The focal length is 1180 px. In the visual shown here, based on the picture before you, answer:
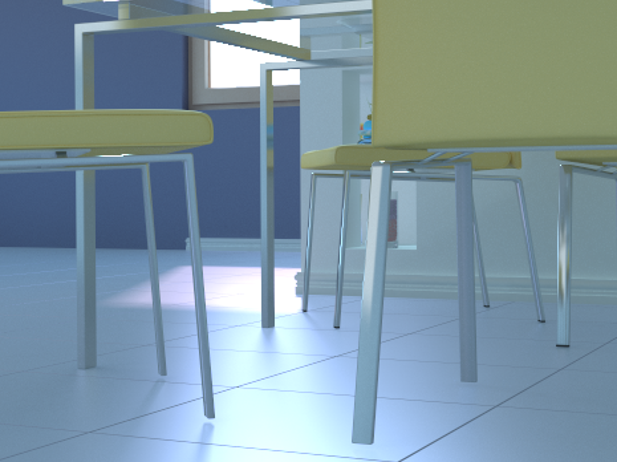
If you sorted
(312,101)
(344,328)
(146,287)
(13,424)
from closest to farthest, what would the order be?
(13,424) < (344,328) < (312,101) < (146,287)

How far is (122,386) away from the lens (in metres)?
1.72

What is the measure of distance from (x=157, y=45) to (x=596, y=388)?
15.5 ft

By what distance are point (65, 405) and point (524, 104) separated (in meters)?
0.74

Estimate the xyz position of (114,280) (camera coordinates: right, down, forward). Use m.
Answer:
(-0.64, 0.16, 3.88)

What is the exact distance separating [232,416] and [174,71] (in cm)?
471

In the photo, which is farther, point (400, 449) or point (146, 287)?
point (146, 287)

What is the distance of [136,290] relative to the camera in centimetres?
349

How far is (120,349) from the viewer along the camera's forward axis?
213 centimetres

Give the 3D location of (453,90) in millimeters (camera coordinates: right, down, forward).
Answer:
(157, -152, 1269)

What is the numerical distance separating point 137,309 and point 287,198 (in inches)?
116

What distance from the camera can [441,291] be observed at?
3113 millimetres

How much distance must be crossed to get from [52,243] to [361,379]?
5.31 m

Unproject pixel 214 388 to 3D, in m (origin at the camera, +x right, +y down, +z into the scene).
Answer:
(-0.14, 0.23, 1.70)

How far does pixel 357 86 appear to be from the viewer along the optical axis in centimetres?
334

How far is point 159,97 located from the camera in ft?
20.0

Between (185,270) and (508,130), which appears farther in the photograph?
(185,270)

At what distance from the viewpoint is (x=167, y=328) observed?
2.47 m

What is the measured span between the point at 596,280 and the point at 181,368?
4.58ft

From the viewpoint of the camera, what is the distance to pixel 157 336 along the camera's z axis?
1.78 meters

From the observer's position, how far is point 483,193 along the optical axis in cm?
307

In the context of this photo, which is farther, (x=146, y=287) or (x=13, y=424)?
(x=146, y=287)

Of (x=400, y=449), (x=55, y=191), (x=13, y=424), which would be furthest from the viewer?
(x=55, y=191)
